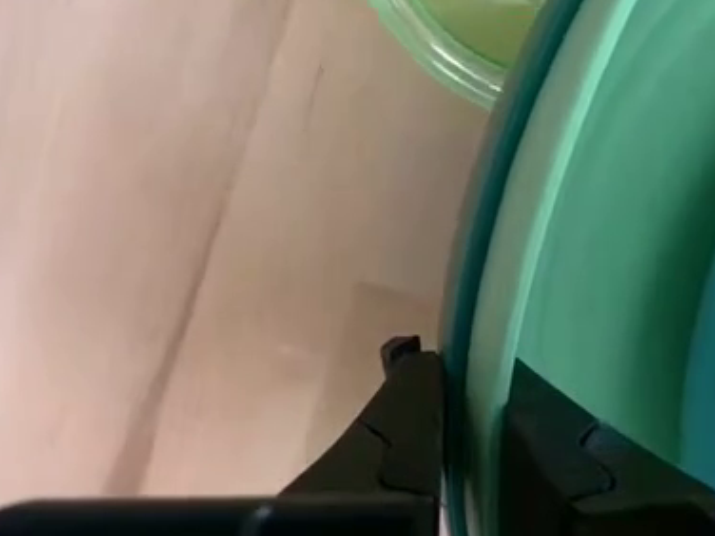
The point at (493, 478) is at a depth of 3.2 inches.
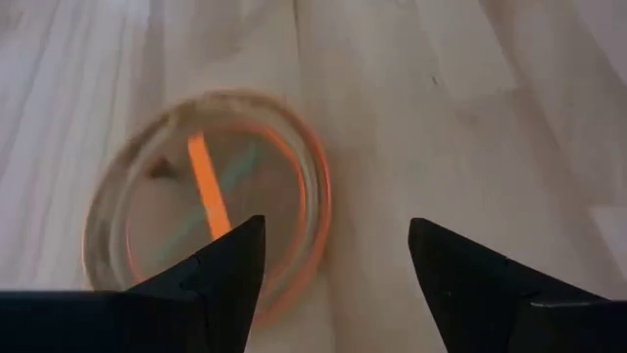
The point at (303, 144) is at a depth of 8.0 inches.
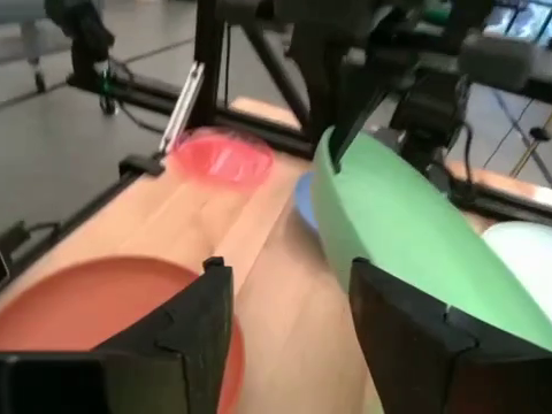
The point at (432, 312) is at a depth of 2.9 inches.
